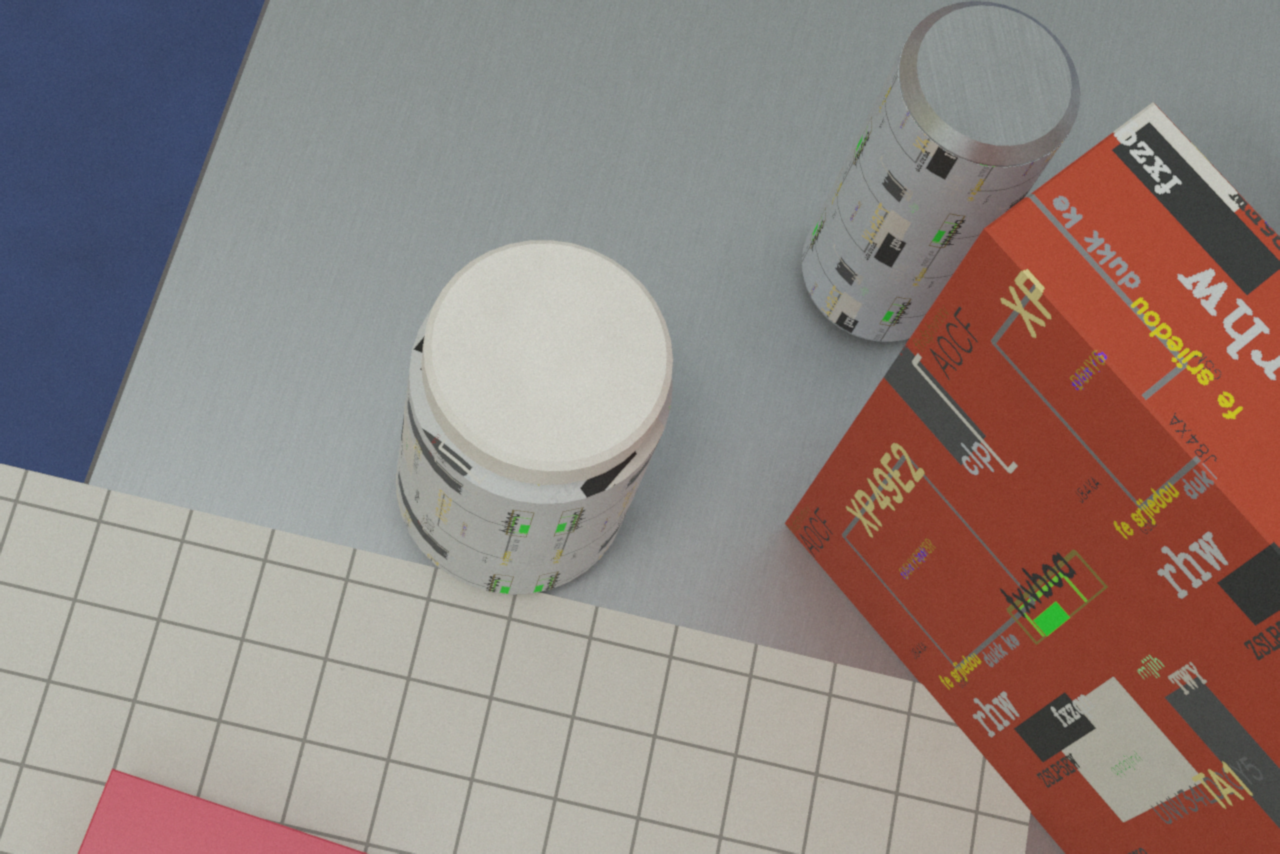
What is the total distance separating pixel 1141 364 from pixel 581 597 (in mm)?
239

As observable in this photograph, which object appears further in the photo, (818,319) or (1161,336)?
(818,319)

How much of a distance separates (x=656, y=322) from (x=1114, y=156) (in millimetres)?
138

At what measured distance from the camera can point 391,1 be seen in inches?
28.81

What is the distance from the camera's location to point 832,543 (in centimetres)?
66.2

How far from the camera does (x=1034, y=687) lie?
60.6 cm

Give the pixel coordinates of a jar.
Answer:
(531, 415)

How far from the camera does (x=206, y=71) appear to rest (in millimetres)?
1640

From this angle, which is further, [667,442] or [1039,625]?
[667,442]

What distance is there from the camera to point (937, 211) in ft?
2.039

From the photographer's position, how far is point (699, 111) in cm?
73.5

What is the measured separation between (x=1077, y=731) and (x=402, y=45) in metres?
0.323

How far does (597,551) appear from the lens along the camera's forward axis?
647mm

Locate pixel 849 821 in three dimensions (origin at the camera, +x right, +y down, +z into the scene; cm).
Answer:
(6.4, 12.1, 65.2)

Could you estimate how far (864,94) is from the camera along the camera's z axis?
0.747m

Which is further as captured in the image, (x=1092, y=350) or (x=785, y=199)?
(x=785, y=199)

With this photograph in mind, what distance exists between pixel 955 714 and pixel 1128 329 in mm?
215

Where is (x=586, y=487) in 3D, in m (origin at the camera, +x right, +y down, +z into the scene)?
(-0.014, 0.016, 0.576)
